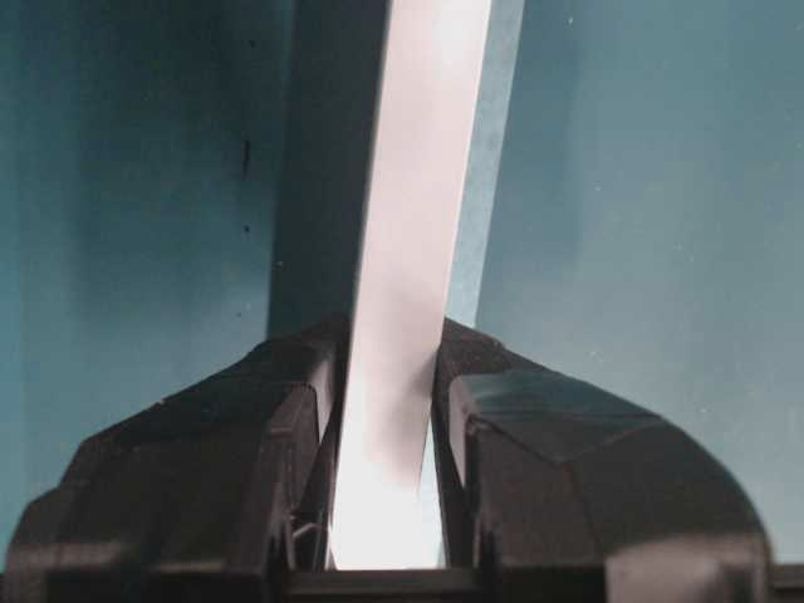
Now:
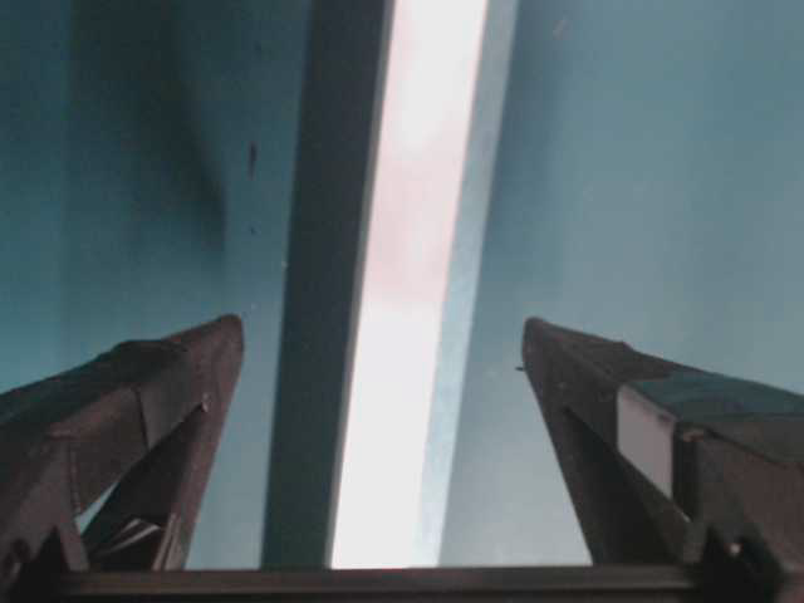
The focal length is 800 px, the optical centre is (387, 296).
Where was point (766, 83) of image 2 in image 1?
out of view
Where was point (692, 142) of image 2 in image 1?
[735, 142]
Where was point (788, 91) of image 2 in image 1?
out of view
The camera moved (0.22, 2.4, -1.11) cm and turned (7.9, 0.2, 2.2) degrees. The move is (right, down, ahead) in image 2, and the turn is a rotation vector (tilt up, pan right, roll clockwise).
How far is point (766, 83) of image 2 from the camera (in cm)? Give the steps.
Same point in image 1: out of view, so can't triangulate
Depth ≈ 18.5 cm
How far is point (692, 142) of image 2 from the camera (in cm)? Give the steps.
Same point in image 1: (735, 142)
Lens distortion: small
With the camera's turn undone = (735, 142) rotated by (-7.9, -0.2, -2.2) degrees = (722, 241)
Disparity in y = 241 − 142 = 99 px
Pixels from centre = 241 − 296 = -55 px
Depth = (focal length × move down − pixels from centre × move ahead) / disparity = (800 × 2.4 − (-55) × (-1.11)) / 99 = (1920 − 61.05) / 99 = 1858.95 / 99 = 18.8 cm
